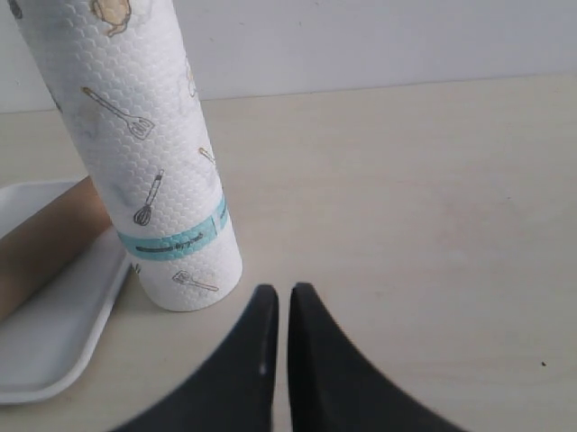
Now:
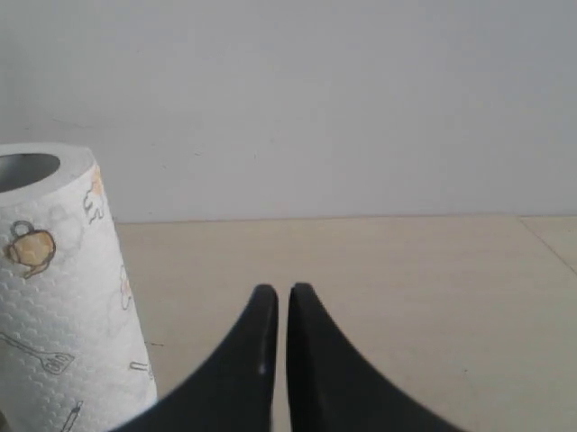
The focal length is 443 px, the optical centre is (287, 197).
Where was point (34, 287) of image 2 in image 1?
[117, 47]
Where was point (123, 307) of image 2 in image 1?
[191, 93]
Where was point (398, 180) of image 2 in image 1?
[449, 42]
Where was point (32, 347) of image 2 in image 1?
[120, 109]
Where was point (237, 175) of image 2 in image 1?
[283, 46]
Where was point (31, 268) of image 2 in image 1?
[112, 27]
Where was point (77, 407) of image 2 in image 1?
[159, 175]
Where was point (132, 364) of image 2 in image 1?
[201, 150]
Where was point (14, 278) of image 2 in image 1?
[100, 36]
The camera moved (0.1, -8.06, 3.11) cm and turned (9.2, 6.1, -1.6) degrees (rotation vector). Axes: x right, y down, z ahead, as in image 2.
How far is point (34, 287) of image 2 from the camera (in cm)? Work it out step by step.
In image 1: (117, 47)
Lens distortion: small
With the camera's turn undone = (117, 47) rotated by (-9.2, -6.1, 1.6) degrees = (72, 113)
Shift in y = 113 - 287 = -174 px
Pixels from centre = 113 - 197 = -84 px
Depth = (focal length × move down - pixels from centre × move ahead) / shift = (443 × (-8.06) - (-84) × 3.11) / (-174) = (-3570.58 - (-261.24)) / (-174) = -3309.34 / (-174) = 19.0 cm
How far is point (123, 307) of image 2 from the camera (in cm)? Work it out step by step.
In image 1: (191, 93)
Lens distortion: small
With the camera's turn undone = (191, 93) rotated by (-9.2, -6.1, 1.6) degrees = (145, 161)
Shift in y = 161 - 307 = -146 px
Pixels from centre = 161 - 197 = -36 px
Depth = (focal length × move down - pixels from centre × move ahead) / shift = (443 × (-8.06) - (-36) × 3.11) / (-146) = (-3570.58 - (-111.96)) / (-146) = -3458.62 / (-146) = 23.7 cm
